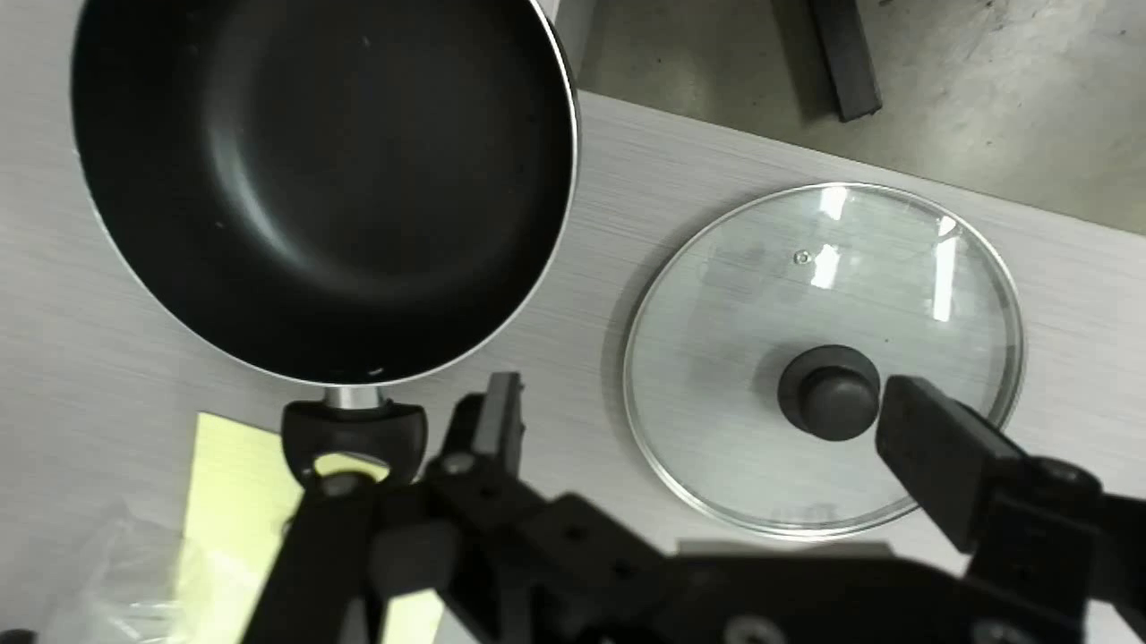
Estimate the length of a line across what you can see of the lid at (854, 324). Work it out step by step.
Real size ≈ 25.6 cm
Edge pixels: (675, 491), (965, 222)
Size in pixels = √((965 - 675)² + (491 - 222)²) = 396 px
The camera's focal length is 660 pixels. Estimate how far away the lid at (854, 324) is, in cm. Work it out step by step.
Distance from the camera = focal length × real size / size in pixels = 660 × 25.6 / 396 = 42.7 cm
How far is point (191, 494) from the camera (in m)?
0.516
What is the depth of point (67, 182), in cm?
44.3
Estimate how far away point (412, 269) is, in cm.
43.2
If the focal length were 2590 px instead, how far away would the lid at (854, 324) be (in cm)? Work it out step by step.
Distance from the camera = focal length × real size / size in pixels = 2590 × 25.6 / 396 = 167.4 cm
